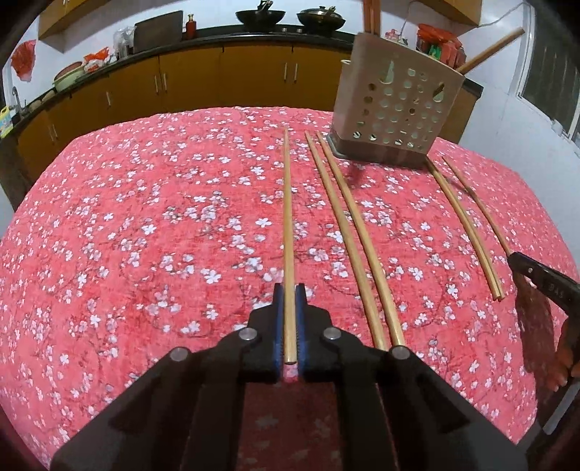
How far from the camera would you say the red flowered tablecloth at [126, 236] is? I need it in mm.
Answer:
143 millimetres
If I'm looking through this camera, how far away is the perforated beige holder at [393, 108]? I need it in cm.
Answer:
18.4 centimetres
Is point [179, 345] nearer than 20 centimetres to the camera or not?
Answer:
Yes
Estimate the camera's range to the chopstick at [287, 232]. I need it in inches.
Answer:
6.0 inches
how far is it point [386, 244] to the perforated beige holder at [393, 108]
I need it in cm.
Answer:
14.3 centimetres
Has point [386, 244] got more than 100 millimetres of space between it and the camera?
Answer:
Yes
